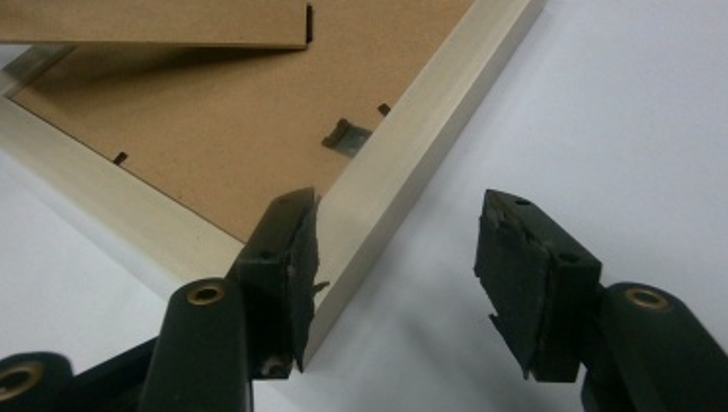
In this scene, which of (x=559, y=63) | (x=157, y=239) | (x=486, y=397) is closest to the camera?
(x=486, y=397)

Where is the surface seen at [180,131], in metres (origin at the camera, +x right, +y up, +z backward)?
(-0.082, 0.033, -0.188)

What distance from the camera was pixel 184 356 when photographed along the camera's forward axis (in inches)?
2.18

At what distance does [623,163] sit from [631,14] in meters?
0.087

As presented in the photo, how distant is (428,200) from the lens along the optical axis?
0.536ft

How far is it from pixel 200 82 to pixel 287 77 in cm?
4.6

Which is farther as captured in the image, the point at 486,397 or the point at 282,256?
the point at 486,397

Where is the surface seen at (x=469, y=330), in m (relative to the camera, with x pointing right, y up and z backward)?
(0.033, -0.040, -0.135)

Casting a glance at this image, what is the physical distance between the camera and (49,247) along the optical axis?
18.6 cm

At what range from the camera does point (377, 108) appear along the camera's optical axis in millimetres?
171

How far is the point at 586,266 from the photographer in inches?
2.73

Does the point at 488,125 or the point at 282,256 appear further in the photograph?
the point at 488,125

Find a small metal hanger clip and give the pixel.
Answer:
(348, 135)

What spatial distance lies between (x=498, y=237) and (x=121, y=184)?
0.152 m

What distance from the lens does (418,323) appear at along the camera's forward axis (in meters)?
0.140

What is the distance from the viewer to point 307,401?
0.133 metres

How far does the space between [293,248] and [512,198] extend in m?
0.051

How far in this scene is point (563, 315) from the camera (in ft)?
0.238
